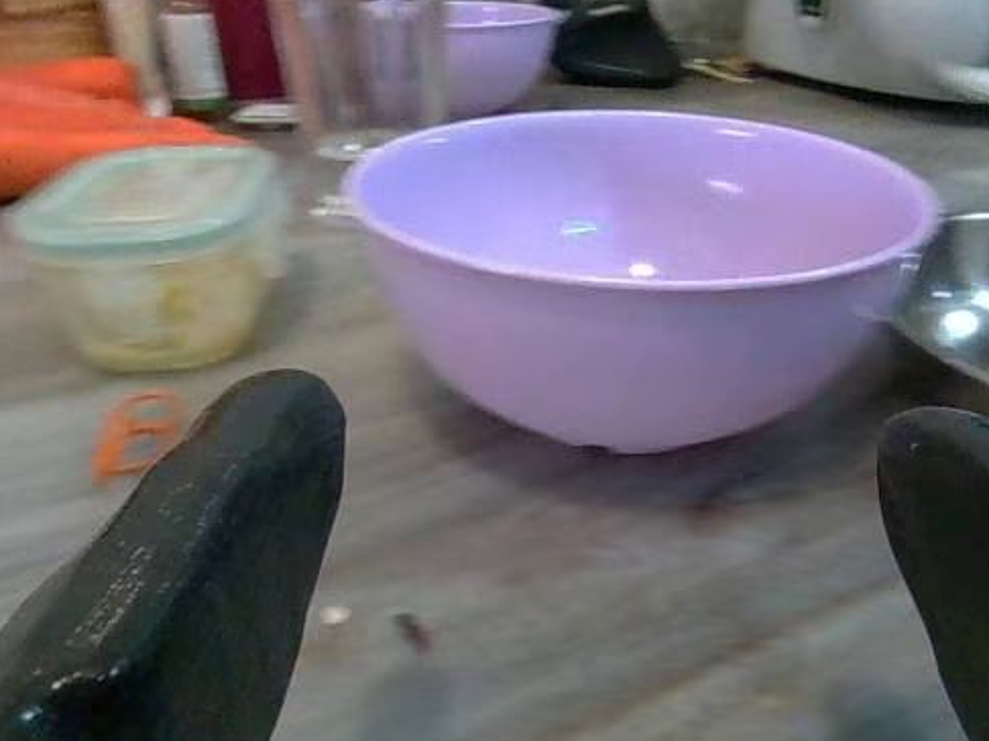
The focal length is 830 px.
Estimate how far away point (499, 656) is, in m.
0.148
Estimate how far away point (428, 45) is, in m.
0.330
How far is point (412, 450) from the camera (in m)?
0.201
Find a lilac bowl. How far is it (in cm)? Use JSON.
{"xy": [528, 235], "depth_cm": 24.6}
